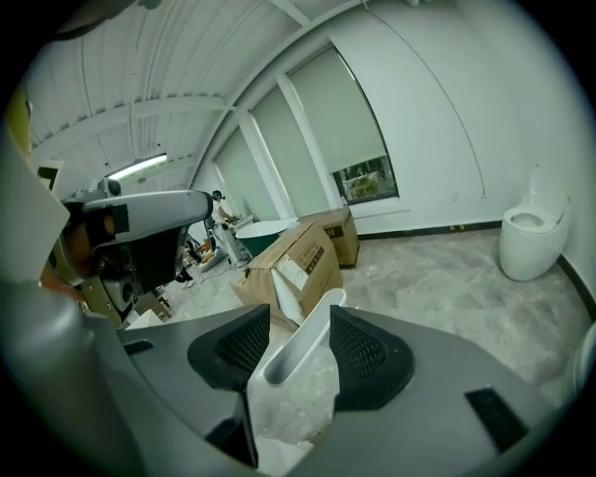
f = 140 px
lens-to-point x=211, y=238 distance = 249.4 centimetres
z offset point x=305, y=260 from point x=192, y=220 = 70.0 centimetres
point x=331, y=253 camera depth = 100.7 centimetres
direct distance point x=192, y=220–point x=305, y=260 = 72.4 centimetres
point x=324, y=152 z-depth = 160.2 centimetres
